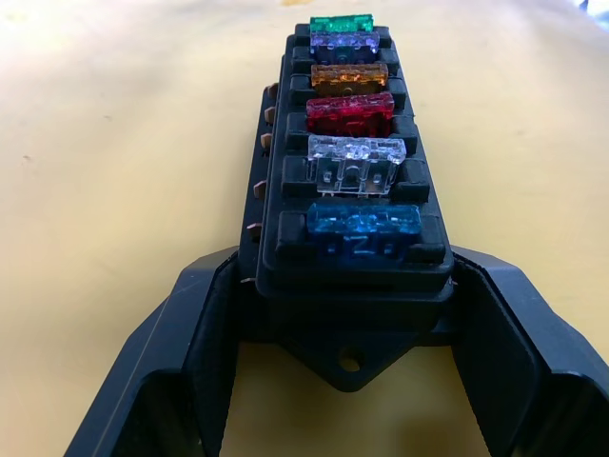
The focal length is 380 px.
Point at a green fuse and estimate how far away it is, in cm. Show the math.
Position in the image: (358, 23)
Edge pixels: (310, 23), (372, 23)
Apparent span = 372 - 310 = 62 px
True span ≈ 2.2 cm
Distance from the camera = focal length × true span / apparent span = 380 × 2.2 / 62 = 13.5 cm
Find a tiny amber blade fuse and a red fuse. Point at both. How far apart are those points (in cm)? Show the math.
Tiny amber blade fuse: pixel (330, 80), depth ≈ 10.8 cm
Red fuse: pixel (356, 116), depth ≈ 10.1 cm
Difference across the image ≈ 1.4 cm
Depth difference = 10.8 - 10.1 = 0.7 cm
Distance = √(difference across the image² + depth difference²) = √(1.4² + 0.7²) = 1.6 cm
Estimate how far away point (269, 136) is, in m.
0.119
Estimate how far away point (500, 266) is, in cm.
7.4
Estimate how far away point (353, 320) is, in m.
0.077
